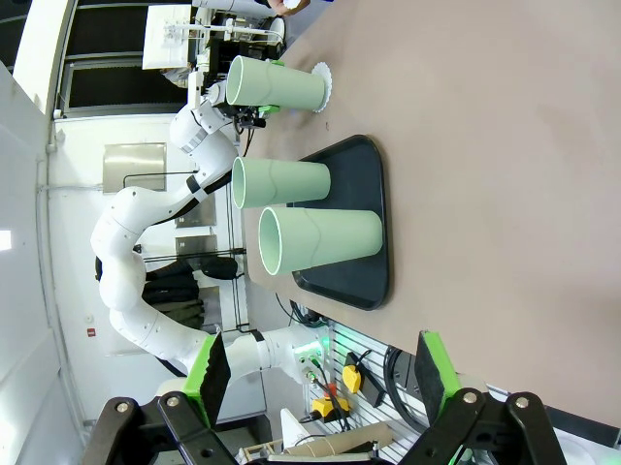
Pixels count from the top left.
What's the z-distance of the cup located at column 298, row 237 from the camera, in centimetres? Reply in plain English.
Seen from the camera, the cup located at column 298, row 237 lies at a depth of 41.5 centimetres.
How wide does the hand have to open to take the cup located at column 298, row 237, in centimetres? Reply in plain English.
Edge to edge, the cup located at column 298, row 237 spans 7.1 centimetres.
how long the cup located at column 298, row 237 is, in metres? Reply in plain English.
Measured end to end, the cup located at column 298, row 237 is approximately 0.171 metres.
